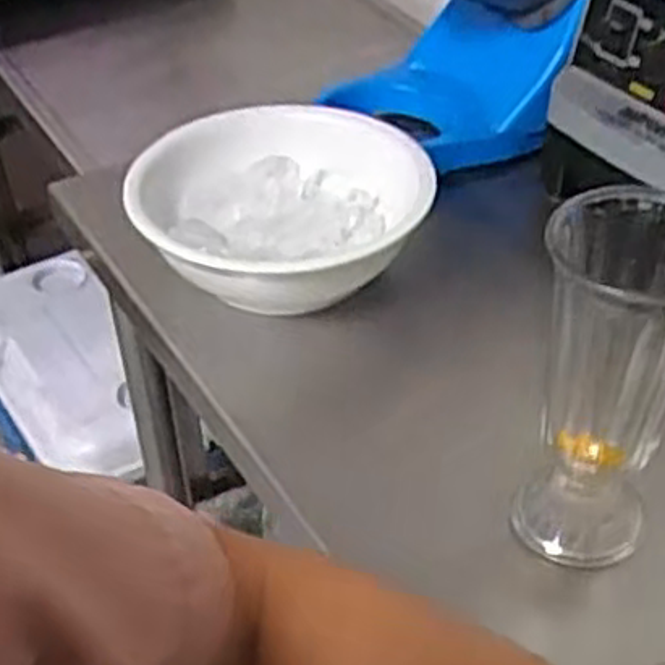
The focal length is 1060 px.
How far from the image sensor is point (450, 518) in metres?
0.61

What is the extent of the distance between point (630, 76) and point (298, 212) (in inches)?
10.10

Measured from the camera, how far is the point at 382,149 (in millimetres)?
806

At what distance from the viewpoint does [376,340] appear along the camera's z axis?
760 mm

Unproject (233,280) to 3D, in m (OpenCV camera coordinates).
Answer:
(-0.066, -0.032, 0.717)

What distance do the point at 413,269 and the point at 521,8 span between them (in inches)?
9.79

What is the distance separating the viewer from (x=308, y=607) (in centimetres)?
36.1

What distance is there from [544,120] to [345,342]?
249 mm

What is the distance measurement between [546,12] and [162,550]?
0.70m

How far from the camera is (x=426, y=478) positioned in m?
0.62

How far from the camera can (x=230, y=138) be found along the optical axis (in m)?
0.84

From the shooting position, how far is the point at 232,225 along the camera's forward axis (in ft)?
2.62

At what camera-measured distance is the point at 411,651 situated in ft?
1.13

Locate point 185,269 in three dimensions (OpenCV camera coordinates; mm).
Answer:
(-99, -39, 723)

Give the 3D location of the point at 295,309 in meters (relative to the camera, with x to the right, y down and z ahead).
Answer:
(-0.026, -0.013, 0.743)

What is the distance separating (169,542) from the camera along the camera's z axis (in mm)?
330
